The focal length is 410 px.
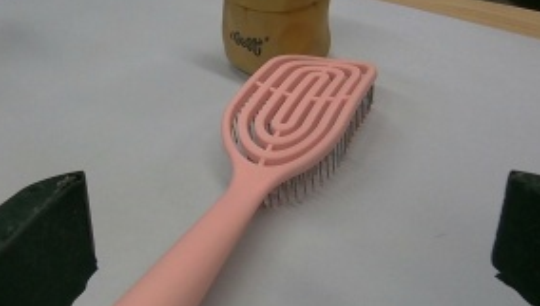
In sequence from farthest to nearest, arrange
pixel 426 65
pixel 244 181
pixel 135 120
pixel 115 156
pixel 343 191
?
pixel 426 65
pixel 135 120
pixel 115 156
pixel 343 191
pixel 244 181

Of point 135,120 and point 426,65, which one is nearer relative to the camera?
point 135,120

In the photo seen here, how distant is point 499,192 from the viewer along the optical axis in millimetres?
224

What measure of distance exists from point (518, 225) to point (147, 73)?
0.316 meters

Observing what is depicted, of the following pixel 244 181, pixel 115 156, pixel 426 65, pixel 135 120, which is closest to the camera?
pixel 244 181

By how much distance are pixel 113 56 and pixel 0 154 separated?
13.9 centimetres

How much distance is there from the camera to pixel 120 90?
0.331m

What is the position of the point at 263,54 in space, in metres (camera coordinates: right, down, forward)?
(-0.005, -0.071, 0.298)

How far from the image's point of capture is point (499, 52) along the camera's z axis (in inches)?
12.93

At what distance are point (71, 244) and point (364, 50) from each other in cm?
30.9

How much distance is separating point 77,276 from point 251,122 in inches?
6.46

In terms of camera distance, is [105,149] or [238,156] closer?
[238,156]

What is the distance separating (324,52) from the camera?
318 mm

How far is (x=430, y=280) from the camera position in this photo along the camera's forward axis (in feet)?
0.620

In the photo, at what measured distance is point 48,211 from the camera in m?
0.072

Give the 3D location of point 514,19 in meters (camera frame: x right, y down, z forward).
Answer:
(0.229, -0.125, 0.397)

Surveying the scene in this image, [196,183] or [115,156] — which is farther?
[115,156]

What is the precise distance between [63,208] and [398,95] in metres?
0.259

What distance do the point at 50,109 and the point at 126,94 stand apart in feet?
0.199

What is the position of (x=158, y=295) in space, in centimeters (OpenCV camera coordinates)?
(-4.3, 5.5, 15.8)

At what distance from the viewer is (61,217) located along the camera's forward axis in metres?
0.076

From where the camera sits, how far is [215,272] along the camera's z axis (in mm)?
177

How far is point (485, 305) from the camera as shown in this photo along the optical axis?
0.178 meters
